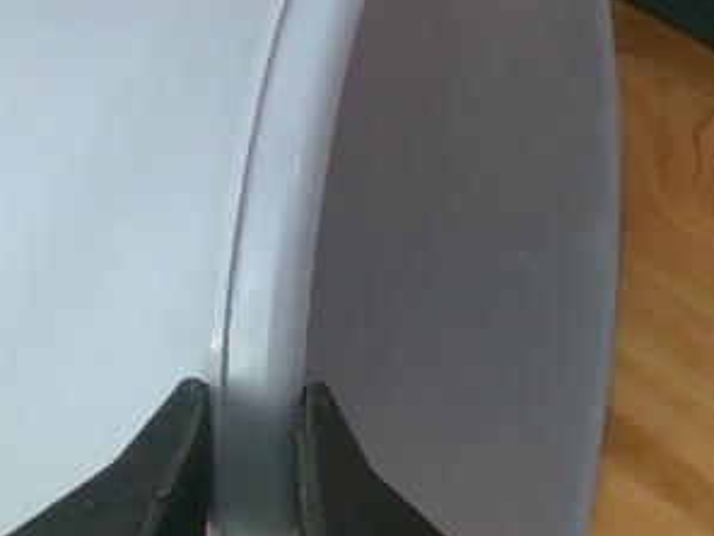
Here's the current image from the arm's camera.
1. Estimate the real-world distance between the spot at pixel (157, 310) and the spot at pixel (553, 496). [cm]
17.0 cm
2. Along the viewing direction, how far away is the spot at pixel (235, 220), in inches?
5.4 in
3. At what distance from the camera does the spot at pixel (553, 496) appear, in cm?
28.3 cm
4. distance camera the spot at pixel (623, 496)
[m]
0.359 m
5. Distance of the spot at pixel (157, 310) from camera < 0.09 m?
no
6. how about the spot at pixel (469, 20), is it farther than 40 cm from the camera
no
